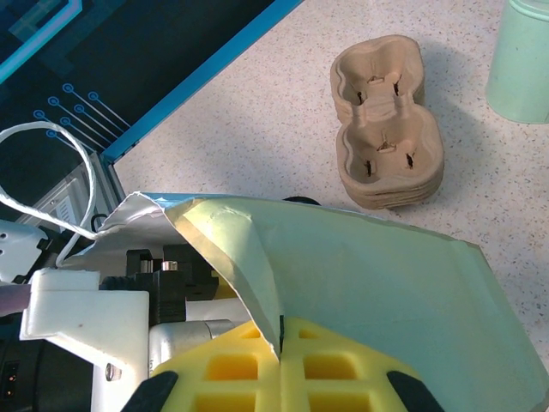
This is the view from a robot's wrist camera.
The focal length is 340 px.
Behind the spot at (274, 270), at a greater camera distance, sits the spot at (149, 140), by 0.56 meters.
Out of the spot at (485, 60) and the spot at (66, 330), the one further from the camera is the spot at (485, 60).
The spot at (495, 71) lies at roughly 0.38 meters from the camera.
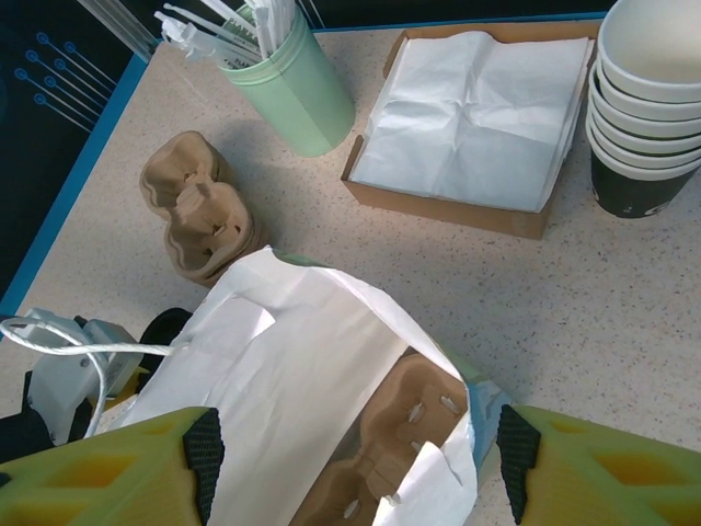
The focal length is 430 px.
Behind the spot at (252, 71), at a greater camera distance, sits the spot at (360, 101), by 0.13 meters.
Out of the spot at (182, 117) and the spot at (271, 50), the one further from the camera is the spot at (182, 117).
The spot at (448, 320) lies at roughly 0.42 meters from the camera.
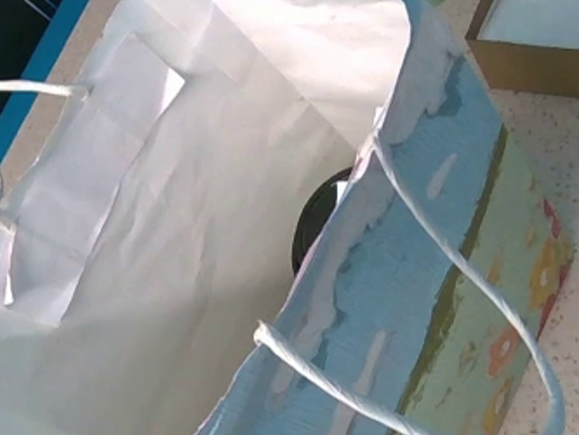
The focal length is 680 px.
Behind the spot at (313, 324), at a greater camera distance, sits the spot at (562, 289), by 0.18 meters.
Out of the spot at (525, 56) and the spot at (350, 308), the one further from the camera is the spot at (525, 56).
The spot at (538, 428) lies at roughly 0.39 meters from the camera.
